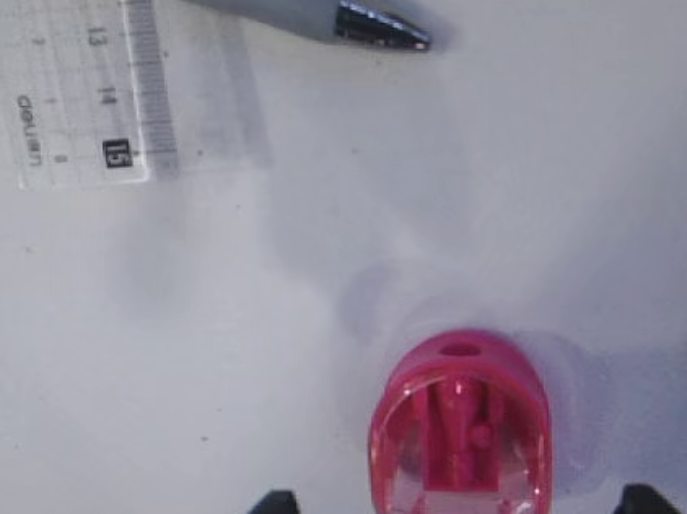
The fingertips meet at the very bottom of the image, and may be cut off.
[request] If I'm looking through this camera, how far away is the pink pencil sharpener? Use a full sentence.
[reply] The pink pencil sharpener appears at a camera distance of 15.5 centimetres.
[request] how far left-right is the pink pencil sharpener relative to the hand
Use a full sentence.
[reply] To be in line with the pink pencil sharpener, the fingertips should slide 0.2 centimetres to the right.
